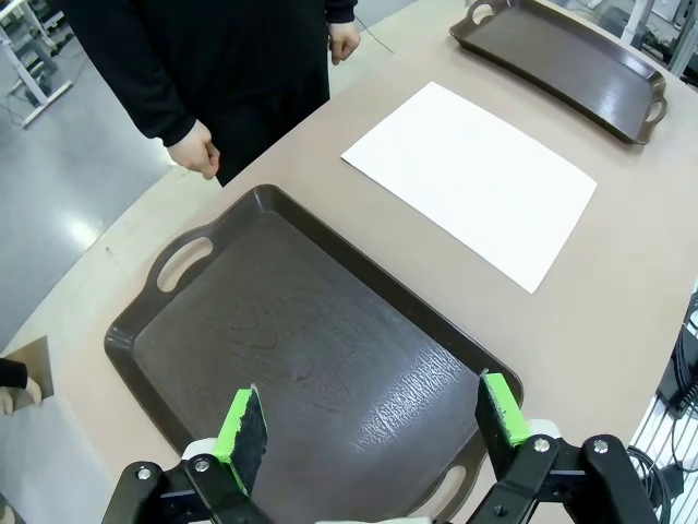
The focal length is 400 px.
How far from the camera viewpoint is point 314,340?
1.343ft

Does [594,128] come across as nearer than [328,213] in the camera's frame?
No

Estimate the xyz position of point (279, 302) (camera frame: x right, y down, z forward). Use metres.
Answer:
(-0.075, 0.041, 0.428)

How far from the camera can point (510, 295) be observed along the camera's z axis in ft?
1.378

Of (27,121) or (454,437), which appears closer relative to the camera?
(454,437)

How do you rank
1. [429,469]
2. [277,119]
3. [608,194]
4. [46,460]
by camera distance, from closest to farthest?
[429,469]
[608,194]
[277,119]
[46,460]

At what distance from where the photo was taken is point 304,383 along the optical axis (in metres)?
0.390

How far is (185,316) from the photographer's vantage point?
0.429 m

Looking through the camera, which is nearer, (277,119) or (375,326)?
(375,326)

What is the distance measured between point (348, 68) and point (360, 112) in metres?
1.446

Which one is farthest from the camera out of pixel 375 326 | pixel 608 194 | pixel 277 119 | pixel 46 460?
pixel 46 460

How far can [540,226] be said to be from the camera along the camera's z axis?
45.3 centimetres

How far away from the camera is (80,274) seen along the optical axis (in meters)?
1.447

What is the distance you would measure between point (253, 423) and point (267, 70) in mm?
632

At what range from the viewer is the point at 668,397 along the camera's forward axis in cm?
46.9

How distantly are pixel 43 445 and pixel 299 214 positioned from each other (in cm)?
157.2

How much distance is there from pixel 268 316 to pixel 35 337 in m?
1.604

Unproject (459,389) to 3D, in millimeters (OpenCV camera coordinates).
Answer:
(113, 125, 378)

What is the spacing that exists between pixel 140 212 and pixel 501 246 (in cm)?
157.0

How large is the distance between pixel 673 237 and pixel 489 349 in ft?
1.155

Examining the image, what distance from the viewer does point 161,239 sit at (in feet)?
4.867

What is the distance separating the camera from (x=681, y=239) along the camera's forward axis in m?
0.434

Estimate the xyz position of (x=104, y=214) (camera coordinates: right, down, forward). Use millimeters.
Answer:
(-1125, -237, 1569)
